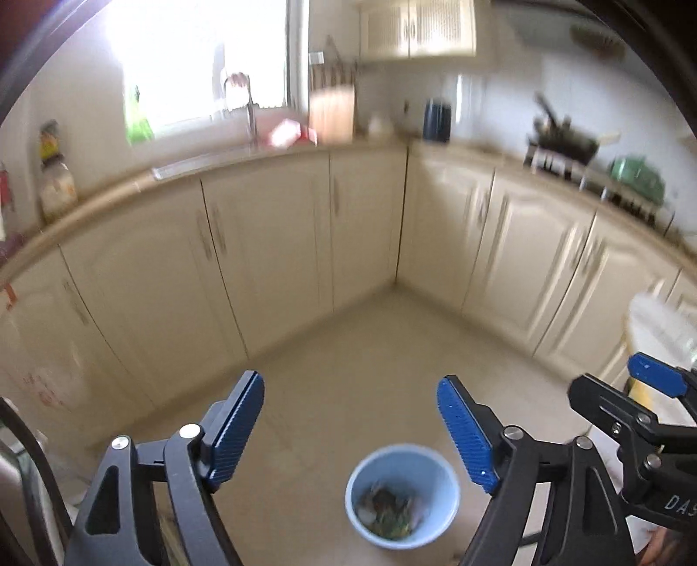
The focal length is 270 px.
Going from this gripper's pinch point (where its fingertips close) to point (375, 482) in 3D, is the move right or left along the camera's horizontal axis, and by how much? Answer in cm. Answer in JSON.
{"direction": "right", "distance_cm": 7.0}

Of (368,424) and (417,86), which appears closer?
(368,424)

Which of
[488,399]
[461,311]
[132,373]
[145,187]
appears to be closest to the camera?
[145,187]

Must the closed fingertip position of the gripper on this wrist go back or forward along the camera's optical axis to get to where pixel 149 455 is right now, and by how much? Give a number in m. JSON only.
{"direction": "back", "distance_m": 0.070}

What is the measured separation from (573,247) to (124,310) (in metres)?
1.399

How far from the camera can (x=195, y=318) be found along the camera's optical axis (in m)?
0.743

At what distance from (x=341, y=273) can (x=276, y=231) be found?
0.369m

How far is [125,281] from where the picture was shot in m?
0.534

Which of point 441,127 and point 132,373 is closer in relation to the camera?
point 132,373

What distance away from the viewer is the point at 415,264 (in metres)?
1.280

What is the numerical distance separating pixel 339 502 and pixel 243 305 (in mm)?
675

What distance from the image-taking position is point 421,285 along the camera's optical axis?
1309 millimetres

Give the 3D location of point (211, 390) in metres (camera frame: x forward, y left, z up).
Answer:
(0.873, 0.498, -0.312)

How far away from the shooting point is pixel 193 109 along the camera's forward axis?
0.883 meters

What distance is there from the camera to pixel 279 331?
1018 millimetres

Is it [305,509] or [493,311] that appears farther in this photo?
[493,311]

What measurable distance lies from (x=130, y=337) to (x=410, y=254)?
1.200 metres

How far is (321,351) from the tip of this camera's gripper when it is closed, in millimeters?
956

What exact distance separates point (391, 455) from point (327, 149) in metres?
0.909

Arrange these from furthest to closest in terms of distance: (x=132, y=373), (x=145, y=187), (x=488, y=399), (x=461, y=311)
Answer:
(x=461, y=311), (x=488, y=399), (x=132, y=373), (x=145, y=187)

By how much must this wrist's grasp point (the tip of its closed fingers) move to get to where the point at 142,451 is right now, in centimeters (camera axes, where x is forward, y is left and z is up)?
(-7.0, 6.8, -1.4)

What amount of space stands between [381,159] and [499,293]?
2.358 feet

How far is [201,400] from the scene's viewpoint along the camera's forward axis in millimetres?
831

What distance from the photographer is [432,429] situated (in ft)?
2.563

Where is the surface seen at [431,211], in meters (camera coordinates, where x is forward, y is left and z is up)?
(1.074, -0.358, 0.400)

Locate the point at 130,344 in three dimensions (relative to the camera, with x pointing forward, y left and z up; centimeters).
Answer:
(60.3, 64.0, -11.5)

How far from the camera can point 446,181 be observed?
0.954 meters
